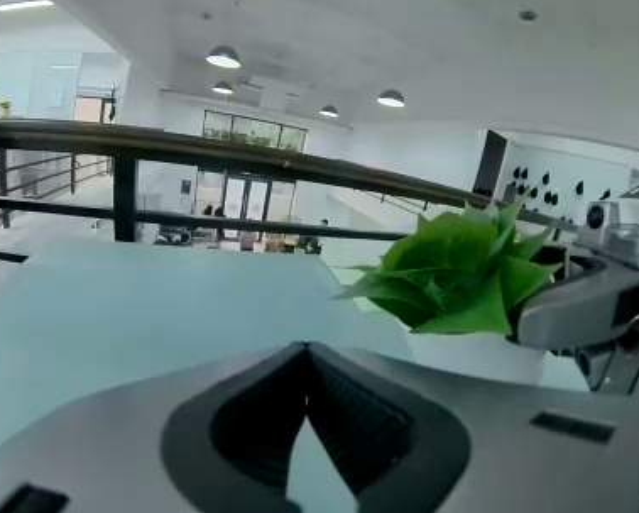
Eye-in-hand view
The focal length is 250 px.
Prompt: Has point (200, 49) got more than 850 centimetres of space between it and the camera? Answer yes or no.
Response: No

